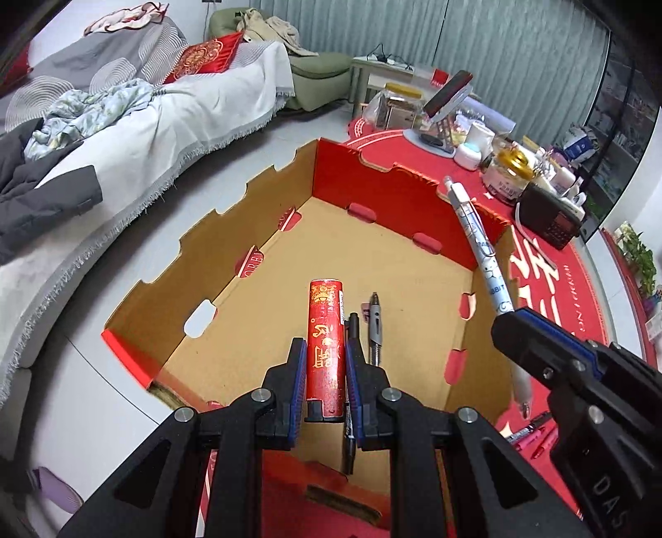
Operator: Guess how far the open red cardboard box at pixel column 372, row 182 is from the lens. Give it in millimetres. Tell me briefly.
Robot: Maybe 276 mm.
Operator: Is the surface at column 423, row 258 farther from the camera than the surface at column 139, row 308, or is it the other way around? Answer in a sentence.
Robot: The surface at column 423, row 258 sits farther back.
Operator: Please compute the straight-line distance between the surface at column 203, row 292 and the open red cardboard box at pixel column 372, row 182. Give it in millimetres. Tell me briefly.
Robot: Looks like 217 mm.
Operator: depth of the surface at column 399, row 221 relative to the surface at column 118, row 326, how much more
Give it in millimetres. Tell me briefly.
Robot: Roughly 173 mm.
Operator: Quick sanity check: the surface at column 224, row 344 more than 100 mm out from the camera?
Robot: yes
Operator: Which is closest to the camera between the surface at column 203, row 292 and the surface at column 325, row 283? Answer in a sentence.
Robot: The nearer one is the surface at column 325, row 283.
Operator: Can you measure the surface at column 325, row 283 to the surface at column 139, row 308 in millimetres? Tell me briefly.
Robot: approx 129 mm
